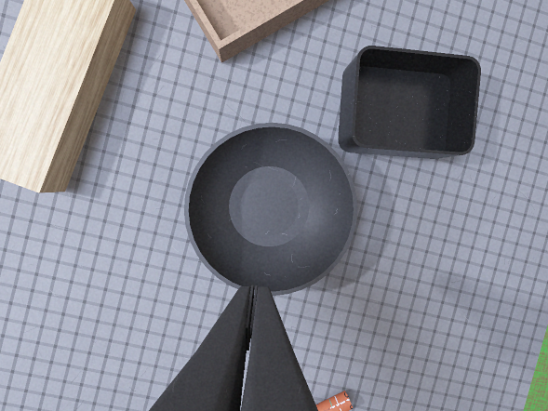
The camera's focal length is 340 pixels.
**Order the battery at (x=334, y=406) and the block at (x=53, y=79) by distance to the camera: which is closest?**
The block.

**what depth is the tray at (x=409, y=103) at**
It's about 28.0 cm away.

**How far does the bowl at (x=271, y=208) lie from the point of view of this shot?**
27.6 cm, roughly.

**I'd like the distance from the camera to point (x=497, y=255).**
Looks like 29.7 cm.

